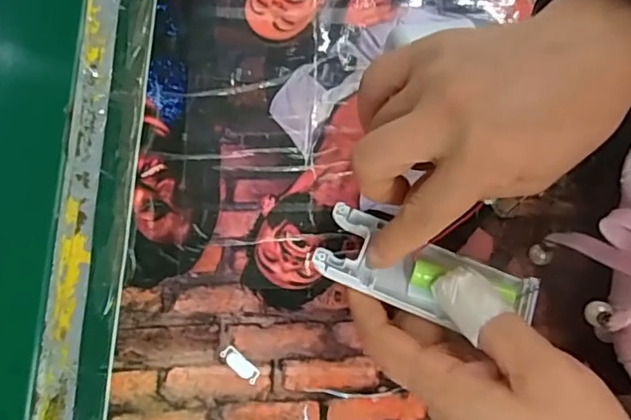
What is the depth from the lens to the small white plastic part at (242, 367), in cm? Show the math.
Edge pixels: (222, 349), (256, 381)
Actual size parallel to the image plane ≈ 2.5 cm
Apparent size = √((256 − 222)² + (381 − 349)²) = 47 px
Focal length ≈ 570 px
Distance = focal length × actual size / apparent size = 570 × 2.5 / 47 = 30.3 cm
